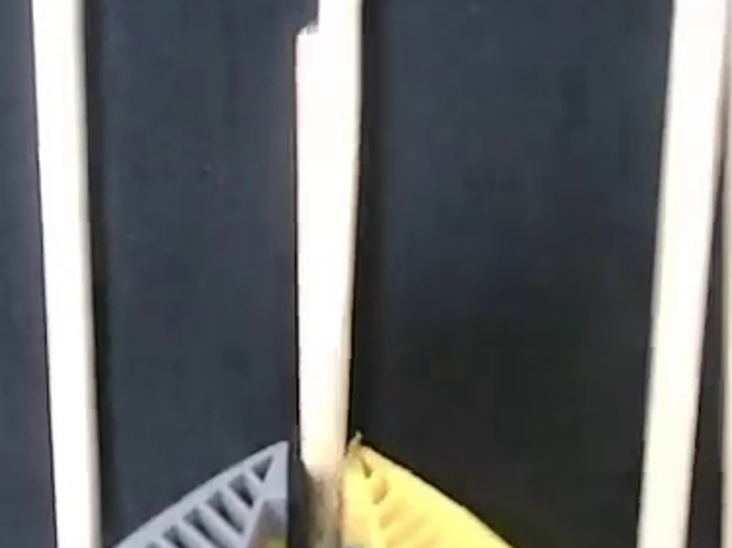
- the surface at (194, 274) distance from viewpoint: 13.0 cm.
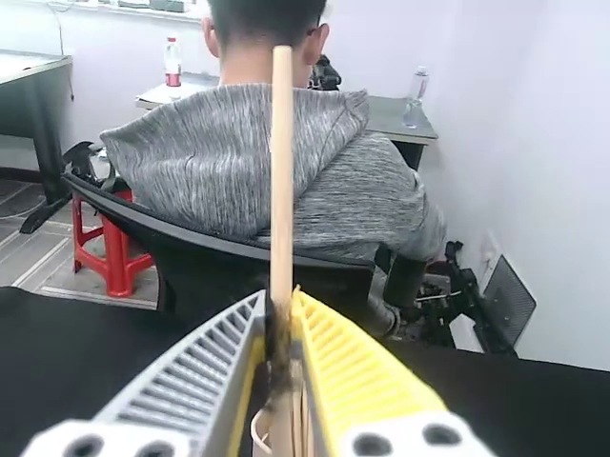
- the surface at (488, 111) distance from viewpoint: 180.0 cm.
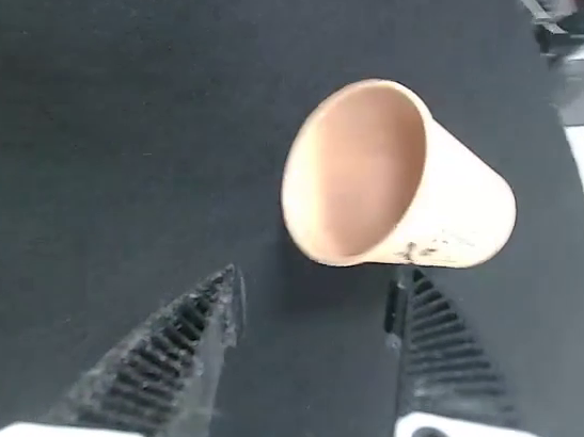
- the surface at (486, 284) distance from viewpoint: 30.4 cm.
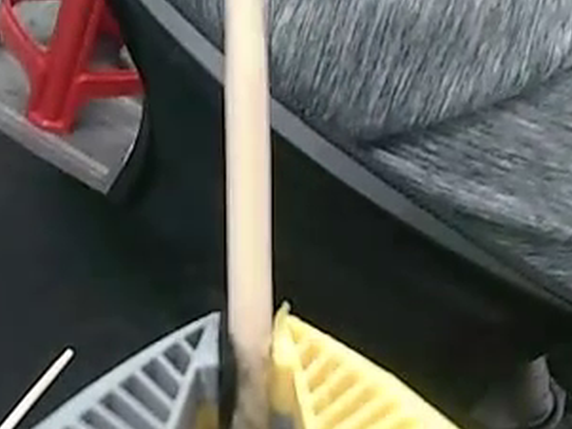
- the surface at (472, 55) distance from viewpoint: 51.6 cm.
